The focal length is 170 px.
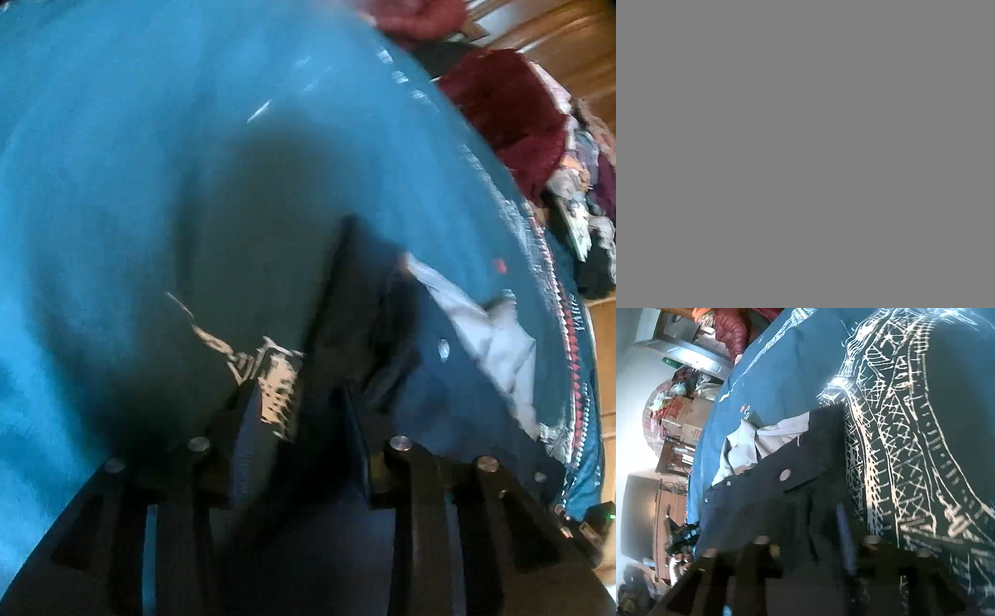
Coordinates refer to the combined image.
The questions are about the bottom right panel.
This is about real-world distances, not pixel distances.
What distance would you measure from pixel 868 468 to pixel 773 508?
111 mm

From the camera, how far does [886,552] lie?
0.07m

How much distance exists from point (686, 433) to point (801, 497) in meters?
1.88

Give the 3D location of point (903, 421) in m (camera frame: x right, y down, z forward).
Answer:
(0.075, -0.032, 0.115)

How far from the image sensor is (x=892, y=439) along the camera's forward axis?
123mm

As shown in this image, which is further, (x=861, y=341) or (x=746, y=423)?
(x=746, y=423)

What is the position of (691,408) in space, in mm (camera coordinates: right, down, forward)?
(-1268, -590, 1541)

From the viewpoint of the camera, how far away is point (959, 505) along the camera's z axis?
0.226 ft

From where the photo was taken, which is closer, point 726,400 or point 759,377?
point 759,377

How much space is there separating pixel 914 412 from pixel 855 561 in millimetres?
108

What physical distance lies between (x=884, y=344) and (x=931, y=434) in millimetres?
100

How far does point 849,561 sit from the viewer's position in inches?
2.64

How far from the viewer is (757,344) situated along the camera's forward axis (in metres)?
0.73

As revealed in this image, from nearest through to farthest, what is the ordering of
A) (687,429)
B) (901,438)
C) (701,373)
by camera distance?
1. (901,438)
2. (687,429)
3. (701,373)

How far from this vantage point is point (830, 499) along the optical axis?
0.478 ft

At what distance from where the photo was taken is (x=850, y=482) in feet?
0.50

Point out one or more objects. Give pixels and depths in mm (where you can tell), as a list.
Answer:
- red jacket (728, 324)
- bedspread (790, 372): 273 mm
- dark screen (638, 512)

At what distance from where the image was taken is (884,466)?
0.13 m
